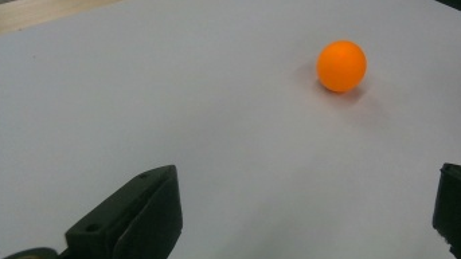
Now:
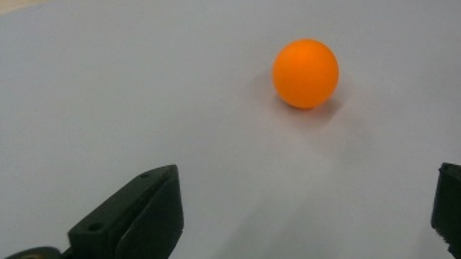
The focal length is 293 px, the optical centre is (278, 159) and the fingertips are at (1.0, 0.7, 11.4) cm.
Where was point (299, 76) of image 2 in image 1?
[338, 67]
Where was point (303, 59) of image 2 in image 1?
[340, 55]
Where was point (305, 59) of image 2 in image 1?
[342, 55]
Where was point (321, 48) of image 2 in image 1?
[355, 48]
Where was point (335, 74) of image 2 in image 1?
[363, 67]
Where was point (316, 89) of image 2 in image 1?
[348, 77]
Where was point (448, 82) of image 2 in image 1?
[447, 81]
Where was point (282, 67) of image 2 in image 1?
[324, 60]
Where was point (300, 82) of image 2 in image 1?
[338, 71]
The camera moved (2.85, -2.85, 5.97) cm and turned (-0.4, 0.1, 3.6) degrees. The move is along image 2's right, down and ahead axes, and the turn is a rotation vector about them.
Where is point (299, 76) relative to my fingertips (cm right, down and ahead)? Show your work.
In image 1: (338, 67)
Lens distortion: small
Corrected for the turn = (338, 67) rotated by (0.4, -0.1, -3.6) degrees = (332, 61)
Disparity in x = 332 - 299 = 33 px
Pixels from centre = 332 - 278 = 54 px
Depth = (focal length * move right - pixels from centre * move ahead) / disparity = (293 * 2.85 - 54 * 5.97) / 33 = (835.05 - 322.38) / 33 = 512.67 / 33 = 15.5 cm
Right of the camera = (x - centre x) * depth / focal length = (299 - 278) * 15.5 / 293 = 1.1 cm
Down from the camera = (y - centre y) * depth / focal length = (76 - 159) * 15.5 / 293 = -4.4 cm
Offset = (right, down, depth) - fingertips = (1.1, -4.4, 15.5) - (1.0, 0.7, 11.4) = (0.1, -5.1, 4.1) cm
Between the fingers? no
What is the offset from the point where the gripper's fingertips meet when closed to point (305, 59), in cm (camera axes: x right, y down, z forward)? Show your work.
In image 1: (342, 55)
Lens distortion: small
Corrected for the turn = (342, 55) rotated by (0.4, -0.1, -3.6) degrees = (335, 49)
Disparity in x = 335 - 305 = 30 px
Pixels from centre = 335 - 278 = 57 px
Depth = (focal length * move right - pixels from centre * move ahead) / disparity = (293 * 2.85 - 57 * 5.97) / 30 = (835.05 - 340.29) / 30 = 494.76 / 30 = 16.5 cm
Right of the camera = (x - centre x) * depth / focal length = (305 - 278) * 16.5 / 293 = 1.5 cm
Down from the camera = (y - centre y) * depth / focal length = (59 - 159) * 16.5 / 293 = -5.6 cm
Offset = (right, down, depth) - fingertips = (1.5, -5.6, 16.5) - (1.0, 0.7, 11.4) = (0.5, -6.3, 5.1) cm
Between the fingers? no
